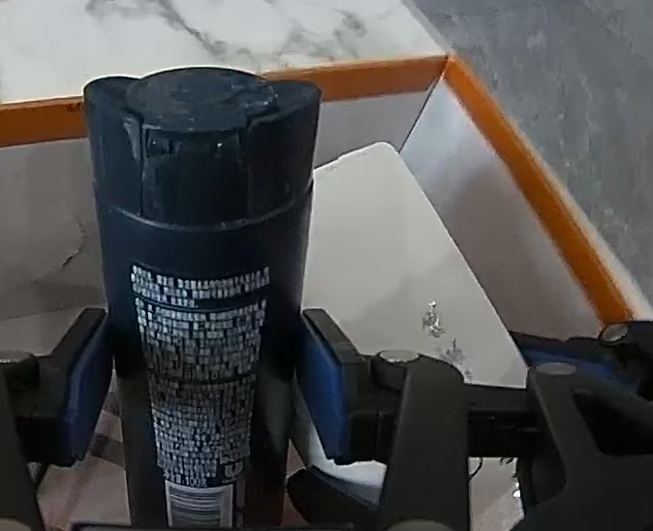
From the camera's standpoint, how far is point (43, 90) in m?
0.317

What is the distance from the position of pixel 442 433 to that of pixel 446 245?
106 millimetres

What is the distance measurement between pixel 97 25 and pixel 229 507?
29.0 centimetres

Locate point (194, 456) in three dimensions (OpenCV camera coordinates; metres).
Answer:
(-0.024, 0.037, 0.133)

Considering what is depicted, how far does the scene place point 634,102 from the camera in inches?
46.33

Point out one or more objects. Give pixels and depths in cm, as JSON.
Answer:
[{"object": "dark bottle", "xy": [204, 246], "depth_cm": 11.1}, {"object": "orange-rimmed box", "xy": [520, 154], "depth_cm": 21.4}, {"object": "white case", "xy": [403, 246], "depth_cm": 18.2}]

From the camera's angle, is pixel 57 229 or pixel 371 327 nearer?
pixel 371 327

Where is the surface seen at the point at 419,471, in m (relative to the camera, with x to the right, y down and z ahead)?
(0.011, 0.022, 0.076)

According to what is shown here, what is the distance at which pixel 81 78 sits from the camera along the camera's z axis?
0.327 metres

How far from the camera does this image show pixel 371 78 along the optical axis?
218 mm

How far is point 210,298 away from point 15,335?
0.530ft

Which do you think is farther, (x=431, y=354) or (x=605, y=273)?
(x=605, y=273)

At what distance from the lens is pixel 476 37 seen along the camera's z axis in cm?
114.0

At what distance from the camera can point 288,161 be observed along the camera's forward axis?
0.112 m

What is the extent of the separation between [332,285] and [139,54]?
22.8 centimetres

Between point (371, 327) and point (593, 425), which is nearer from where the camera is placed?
point (593, 425)

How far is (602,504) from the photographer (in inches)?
2.62

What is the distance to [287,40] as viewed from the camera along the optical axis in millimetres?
387
